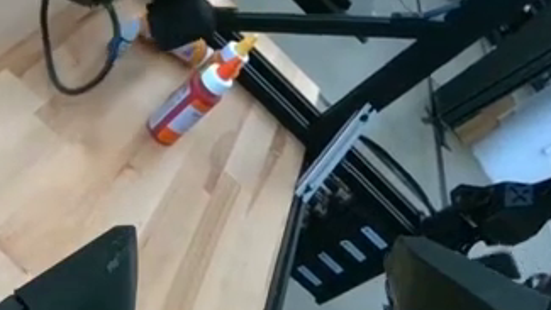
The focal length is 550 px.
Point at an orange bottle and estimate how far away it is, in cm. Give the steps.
Location: (192, 100)
Endpoints: (153, 136), (239, 57)
Apparent size = √((239 - 153)² + (136 - 57)²) = 117 px
Real size ≈ 11.4 cm
Depth = focal length · real size / apparent size = 550 · 11.4 / 117 = 53.6 cm
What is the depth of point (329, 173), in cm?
75.8
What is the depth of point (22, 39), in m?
0.494
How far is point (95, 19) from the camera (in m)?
0.583
